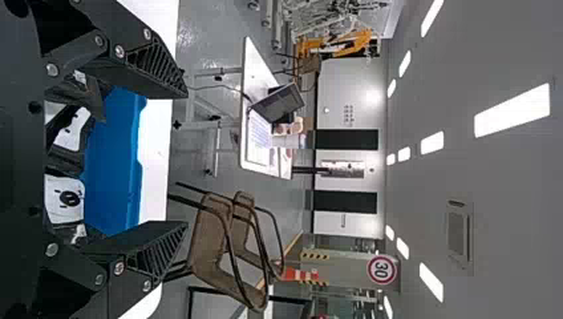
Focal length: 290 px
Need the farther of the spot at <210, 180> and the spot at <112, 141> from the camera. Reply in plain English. the spot at <210, 180>
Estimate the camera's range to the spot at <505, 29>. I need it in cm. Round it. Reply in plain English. Somewhere near 297 cm.
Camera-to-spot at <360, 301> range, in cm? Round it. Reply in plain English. 969 cm or so.
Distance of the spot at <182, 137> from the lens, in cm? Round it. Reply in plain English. Approximately 209 cm.
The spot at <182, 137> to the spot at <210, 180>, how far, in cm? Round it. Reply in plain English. 59 cm or so.
